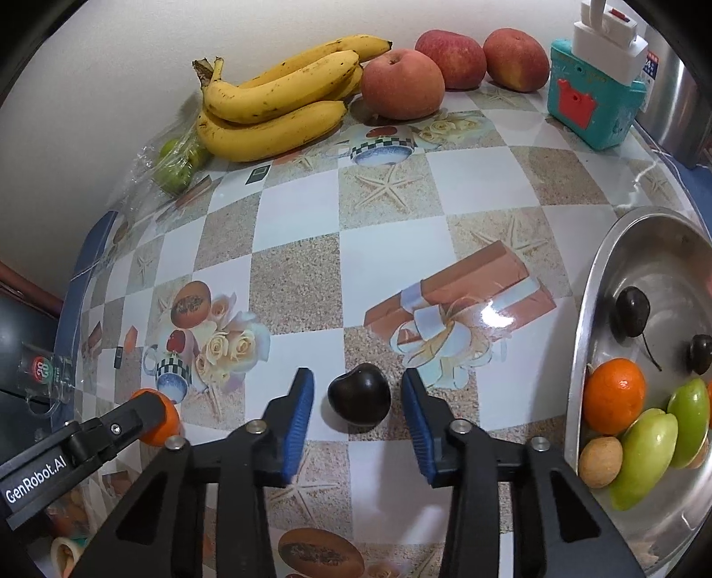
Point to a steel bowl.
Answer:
(592, 312)

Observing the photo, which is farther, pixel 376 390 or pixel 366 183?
pixel 366 183

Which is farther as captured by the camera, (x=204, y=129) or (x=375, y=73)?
(x=204, y=129)

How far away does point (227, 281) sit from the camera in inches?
7.18

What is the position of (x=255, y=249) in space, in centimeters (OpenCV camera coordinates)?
(-7.1, -4.0, 18.2)

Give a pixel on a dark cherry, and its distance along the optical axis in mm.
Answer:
(359, 397), 111 mm

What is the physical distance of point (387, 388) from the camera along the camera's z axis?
0.114 m

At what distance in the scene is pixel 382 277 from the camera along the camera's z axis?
0.148 meters

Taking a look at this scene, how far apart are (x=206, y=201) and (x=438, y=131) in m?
0.223

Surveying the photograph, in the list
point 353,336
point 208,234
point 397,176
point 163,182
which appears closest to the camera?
point 353,336

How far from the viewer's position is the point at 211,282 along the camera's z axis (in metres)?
0.188

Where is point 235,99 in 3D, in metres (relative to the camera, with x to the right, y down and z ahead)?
(-0.108, -0.187, 0.177)

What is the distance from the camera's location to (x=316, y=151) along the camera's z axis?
20.4cm

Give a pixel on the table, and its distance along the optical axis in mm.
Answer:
(382, 248), 154 mm

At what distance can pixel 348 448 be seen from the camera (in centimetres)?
12.5

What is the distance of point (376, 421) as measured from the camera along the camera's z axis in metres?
0.113

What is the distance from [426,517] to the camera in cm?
10.1

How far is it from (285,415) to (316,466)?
0.202 feet

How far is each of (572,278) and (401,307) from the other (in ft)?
0.334

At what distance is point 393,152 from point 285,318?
0.142 m
